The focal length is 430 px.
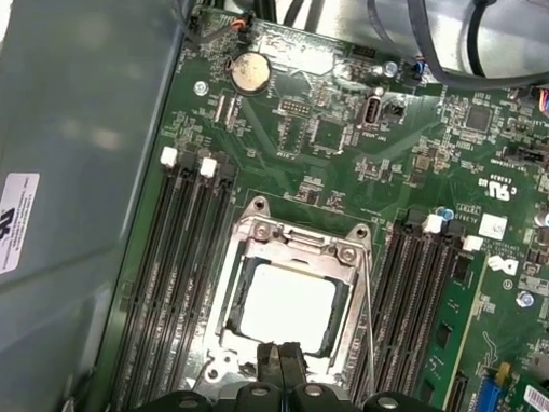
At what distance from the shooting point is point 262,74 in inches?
8.65

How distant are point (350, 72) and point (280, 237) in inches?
3.73

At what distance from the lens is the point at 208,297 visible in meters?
0.228

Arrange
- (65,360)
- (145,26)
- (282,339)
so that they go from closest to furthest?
1. (145,26)
2. (65,360)
3. (282,339)

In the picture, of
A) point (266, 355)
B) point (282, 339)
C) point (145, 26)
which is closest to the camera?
point (266, 355)

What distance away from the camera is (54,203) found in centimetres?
13.8

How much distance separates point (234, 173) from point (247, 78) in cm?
5.0

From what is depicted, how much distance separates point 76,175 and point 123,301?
100 mm

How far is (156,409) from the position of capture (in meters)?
0.101

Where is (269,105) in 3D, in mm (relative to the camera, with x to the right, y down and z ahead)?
(-3, -54, 226)

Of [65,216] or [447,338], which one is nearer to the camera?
[65,216]

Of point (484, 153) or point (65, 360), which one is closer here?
point (65, 360)

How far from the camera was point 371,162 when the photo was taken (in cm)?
22.9

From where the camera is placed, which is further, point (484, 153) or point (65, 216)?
point (484, 153)

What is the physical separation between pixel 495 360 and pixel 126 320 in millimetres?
197

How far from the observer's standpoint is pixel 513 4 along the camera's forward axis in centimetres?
23.9

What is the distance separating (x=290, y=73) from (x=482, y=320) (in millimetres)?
166

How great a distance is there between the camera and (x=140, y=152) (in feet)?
0.706

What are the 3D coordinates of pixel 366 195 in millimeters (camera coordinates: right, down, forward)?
(48, -6, 229)

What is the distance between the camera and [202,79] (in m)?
0.225

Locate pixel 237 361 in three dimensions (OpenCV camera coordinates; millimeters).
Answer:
(-19, 82, 227)

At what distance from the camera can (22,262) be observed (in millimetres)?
129

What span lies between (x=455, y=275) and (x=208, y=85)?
160 millimetres
